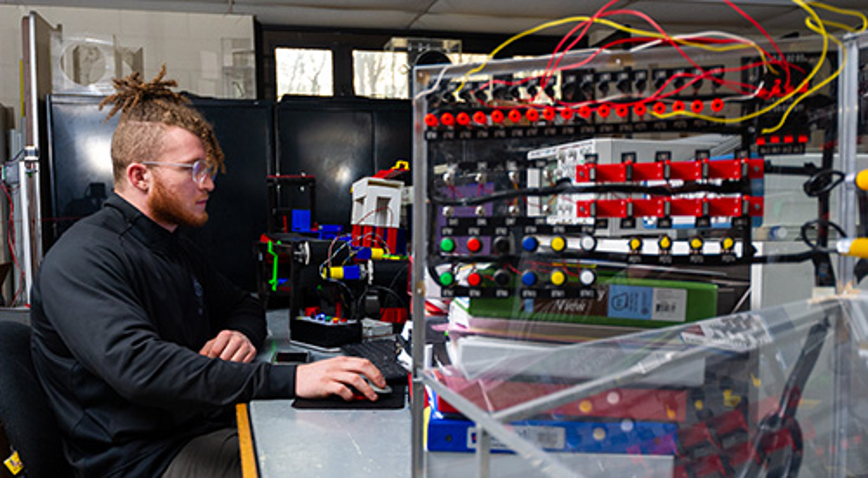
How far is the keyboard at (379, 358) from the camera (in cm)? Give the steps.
Opposite edges: (347, 344), (406, 383)
Physical size ≈ 17.7 cm
Size in pixels = √((406 - 347)² + (383 - 344)²) = 71 px
Focal length ≈ 630 px
Distance from the camera = focal length · physical size / size in pixels = 630 · 17.7 / 71 = 157.1 cm
